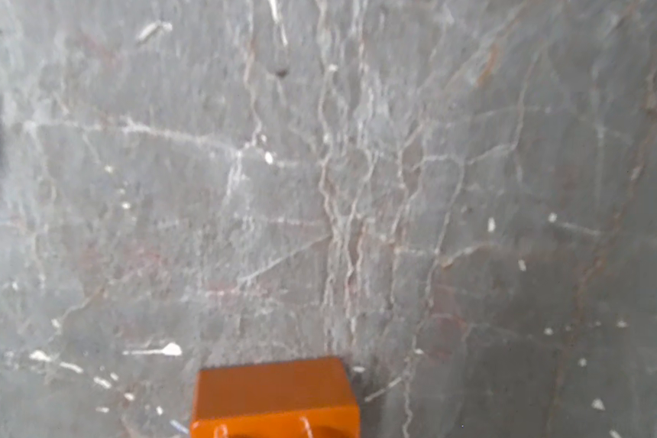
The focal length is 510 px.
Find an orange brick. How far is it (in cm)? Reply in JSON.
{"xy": [275, 416], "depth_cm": 9.5}
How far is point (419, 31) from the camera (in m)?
0.093
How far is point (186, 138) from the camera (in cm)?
9.6
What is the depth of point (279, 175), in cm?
9.9
